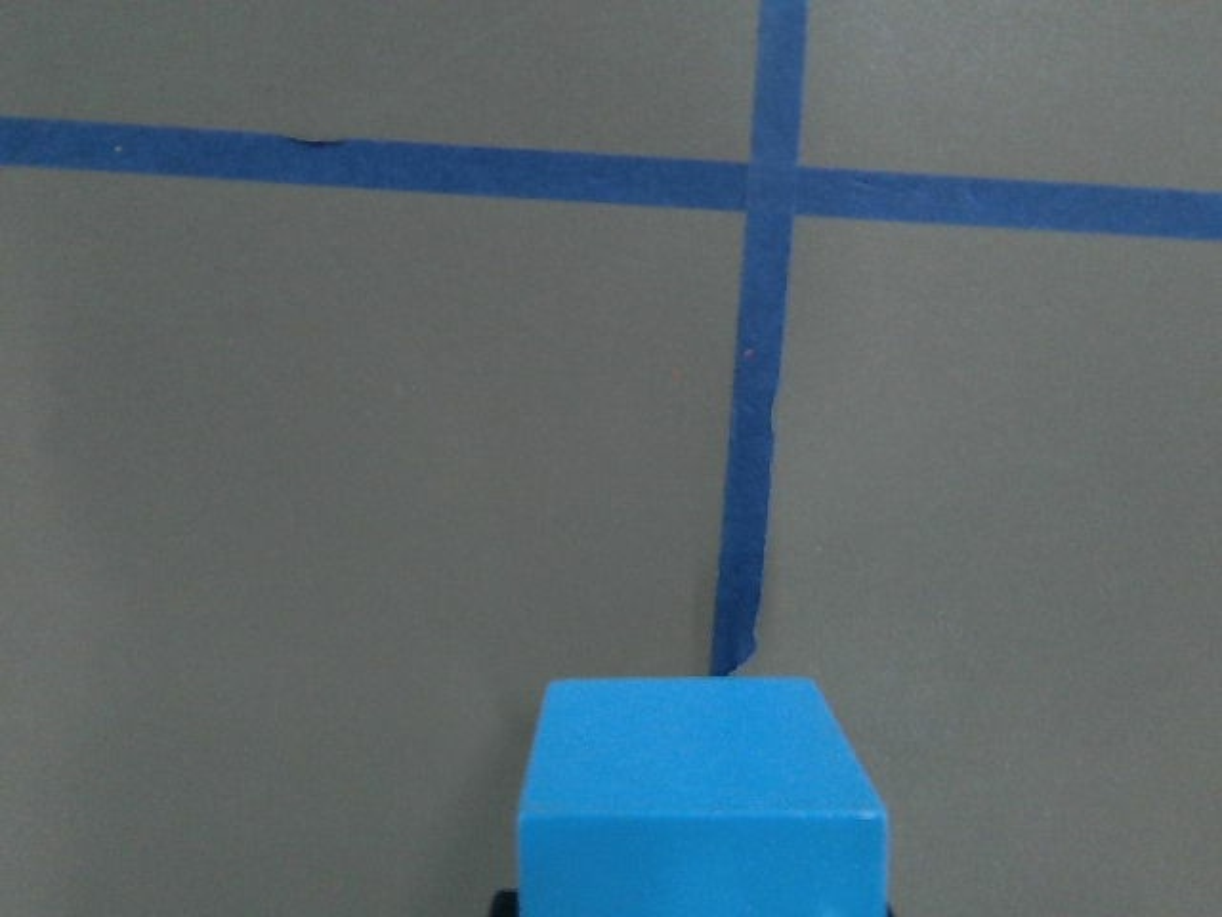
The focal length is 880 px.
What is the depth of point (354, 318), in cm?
18.3
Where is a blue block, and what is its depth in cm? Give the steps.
Location: (684, 797)
Opposite edges: (522, 797), (877, 797)
Apparent span = 877 - 522 = 355 px
True span ≈ 4.8 cm
Depth = focal length × true span / apparent span = 880 × 4.8 / 355 = 11.9 cm
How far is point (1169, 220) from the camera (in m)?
0.181
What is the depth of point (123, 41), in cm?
17.8
